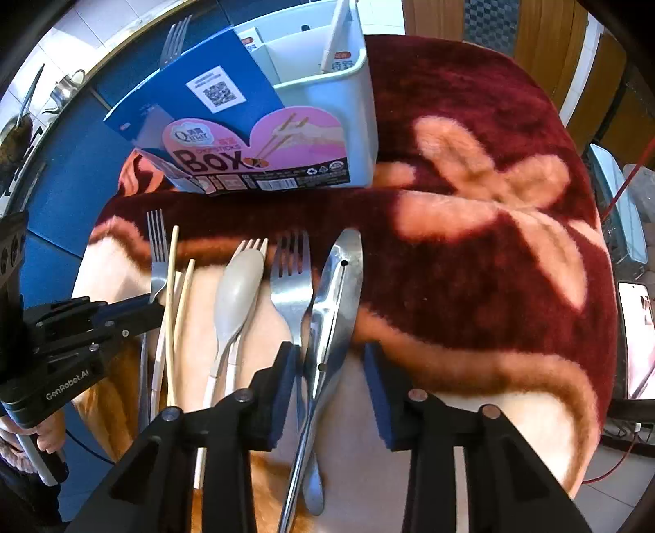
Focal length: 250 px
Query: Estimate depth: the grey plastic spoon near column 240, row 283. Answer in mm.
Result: Maybe 137 mm.
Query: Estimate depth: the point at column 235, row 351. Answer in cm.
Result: Roughly 13.4 cm from the viewpoint.
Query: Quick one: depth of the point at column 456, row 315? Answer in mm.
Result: The camera is 116 mm from the point at column 456, row 315.
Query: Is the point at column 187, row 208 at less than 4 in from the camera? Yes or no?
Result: No.
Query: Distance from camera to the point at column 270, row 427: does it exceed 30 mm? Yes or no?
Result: Yes.
